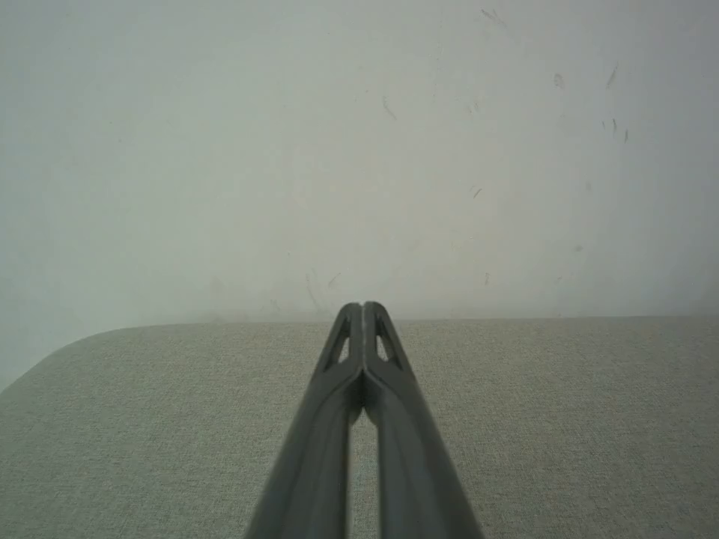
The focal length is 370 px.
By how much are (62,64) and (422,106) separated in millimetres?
429

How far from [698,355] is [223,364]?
0.462 metres

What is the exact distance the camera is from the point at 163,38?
42.6 cm

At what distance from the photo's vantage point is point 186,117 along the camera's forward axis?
462mm

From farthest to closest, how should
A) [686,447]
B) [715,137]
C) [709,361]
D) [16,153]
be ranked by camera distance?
[16,153] > [715,137] > [709,361] > [686,447]

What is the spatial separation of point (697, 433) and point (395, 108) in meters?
0.423

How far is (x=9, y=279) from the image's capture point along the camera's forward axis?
0.576 m

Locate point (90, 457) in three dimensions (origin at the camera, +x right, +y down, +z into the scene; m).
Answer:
(-0.196, 0.138, 0.264)

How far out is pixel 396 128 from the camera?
453mm

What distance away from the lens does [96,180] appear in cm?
50.2

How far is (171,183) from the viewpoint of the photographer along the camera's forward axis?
19.65 inches

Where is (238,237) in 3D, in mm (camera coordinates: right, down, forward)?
(-169, -45, 527)

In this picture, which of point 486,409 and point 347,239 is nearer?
point 486,409

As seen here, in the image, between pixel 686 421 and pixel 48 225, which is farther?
pixel 48 225

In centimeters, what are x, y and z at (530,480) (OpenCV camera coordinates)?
(10.9, 13.5, 22.1)

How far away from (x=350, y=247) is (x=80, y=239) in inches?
15.38

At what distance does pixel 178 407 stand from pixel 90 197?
0.368m

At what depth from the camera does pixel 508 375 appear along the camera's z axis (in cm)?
31.8

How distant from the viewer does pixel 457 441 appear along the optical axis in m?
0.253

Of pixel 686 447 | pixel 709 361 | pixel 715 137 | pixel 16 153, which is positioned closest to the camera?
pixel 686 447

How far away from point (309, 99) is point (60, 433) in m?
0.410

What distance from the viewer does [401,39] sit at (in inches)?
16.26

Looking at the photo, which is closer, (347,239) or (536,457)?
(536,457)
